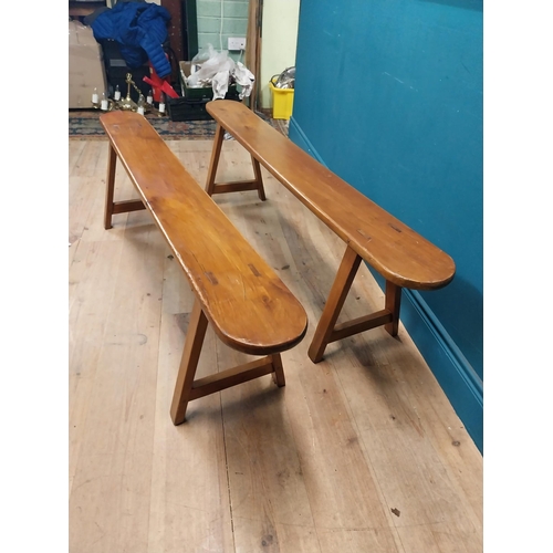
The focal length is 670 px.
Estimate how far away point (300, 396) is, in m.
2.406
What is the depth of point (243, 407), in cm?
237.0
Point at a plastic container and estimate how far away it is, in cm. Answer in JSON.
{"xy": [282, 102], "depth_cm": 406.0}
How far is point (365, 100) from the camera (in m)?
2.812
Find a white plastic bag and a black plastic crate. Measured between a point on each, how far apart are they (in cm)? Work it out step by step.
White plastic bag: at (219, 73), depth ≈ 397.3 cm
Black plastic crate: at (192, 107), depth ≈ 400.4 cm
Offset in the image plane ≈ 25.3 cm
Depth offset = 400.4 − 397.3 = 3.1 cm
Straight-line distance = √(offset in the image plane² + depth offset²) = √(25.3² + 3.1²) = 25.5 cm
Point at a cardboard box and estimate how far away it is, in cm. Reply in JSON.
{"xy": [84, 66], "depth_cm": 387.7}
